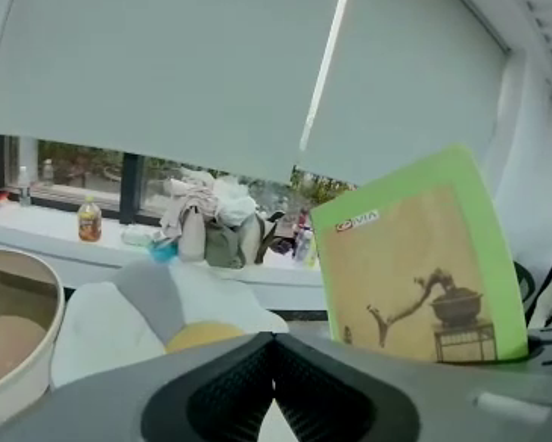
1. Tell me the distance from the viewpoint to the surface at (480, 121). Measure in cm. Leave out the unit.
144.1
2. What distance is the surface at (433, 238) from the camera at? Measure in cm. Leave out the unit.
16.2
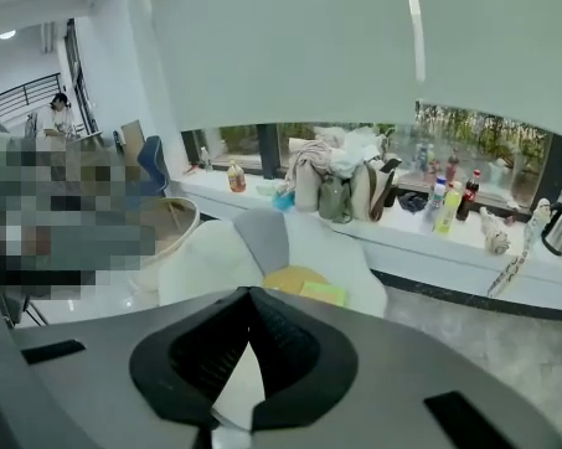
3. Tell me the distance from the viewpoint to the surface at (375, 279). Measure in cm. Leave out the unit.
77.4
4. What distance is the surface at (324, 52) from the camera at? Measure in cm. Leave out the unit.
65.0
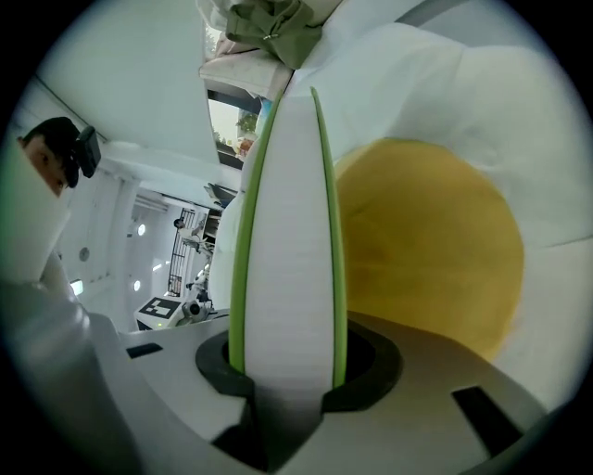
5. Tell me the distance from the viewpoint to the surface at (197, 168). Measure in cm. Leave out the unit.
125.2
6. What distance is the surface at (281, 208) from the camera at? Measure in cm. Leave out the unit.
6.9
